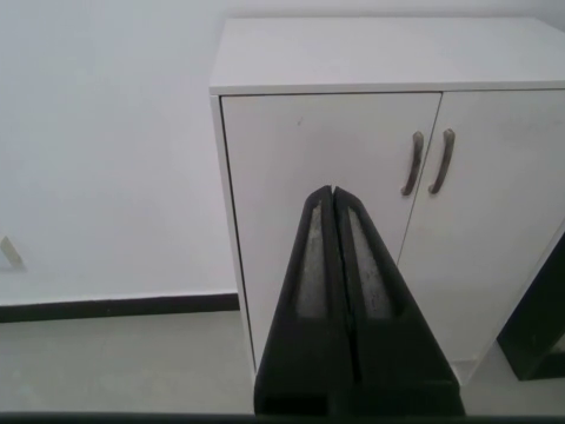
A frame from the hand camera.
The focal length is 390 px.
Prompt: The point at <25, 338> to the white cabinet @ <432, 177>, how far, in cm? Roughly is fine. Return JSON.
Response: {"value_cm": 103}

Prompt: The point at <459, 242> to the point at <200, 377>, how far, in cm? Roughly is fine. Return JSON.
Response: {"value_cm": 67}

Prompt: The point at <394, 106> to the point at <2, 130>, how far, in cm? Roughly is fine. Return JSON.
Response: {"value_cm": 66}

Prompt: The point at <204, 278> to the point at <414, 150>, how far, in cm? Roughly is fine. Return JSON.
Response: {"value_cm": 66}

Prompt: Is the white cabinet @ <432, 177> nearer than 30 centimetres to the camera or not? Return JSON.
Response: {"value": false}

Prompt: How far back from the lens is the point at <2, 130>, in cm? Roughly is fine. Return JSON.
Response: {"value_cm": 68}

